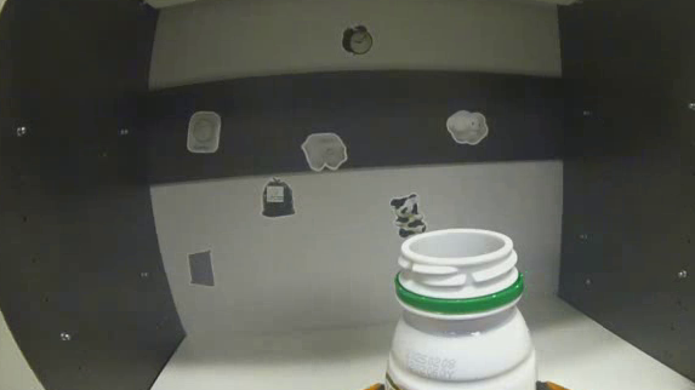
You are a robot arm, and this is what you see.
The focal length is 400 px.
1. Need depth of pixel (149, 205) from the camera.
around 16.0in
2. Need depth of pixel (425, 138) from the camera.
around 16.5in
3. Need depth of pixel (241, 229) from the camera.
around 16.7in
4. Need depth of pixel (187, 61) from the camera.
around 15.5in
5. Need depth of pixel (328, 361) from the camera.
around 14.6in
